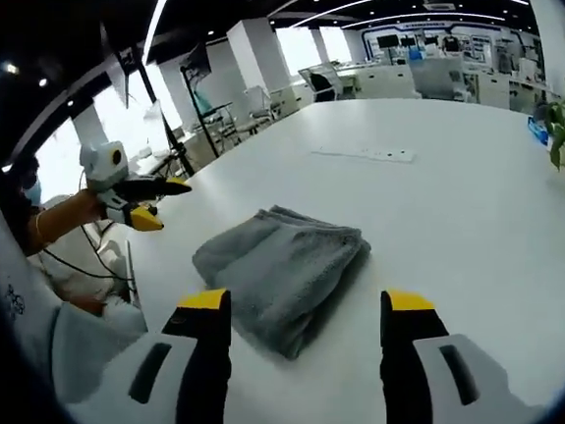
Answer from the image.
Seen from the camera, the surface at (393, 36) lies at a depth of 327.0 centimeters.
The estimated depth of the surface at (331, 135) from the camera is 60.7 centimeters.
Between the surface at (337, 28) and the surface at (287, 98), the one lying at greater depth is the surface at (337, 28).
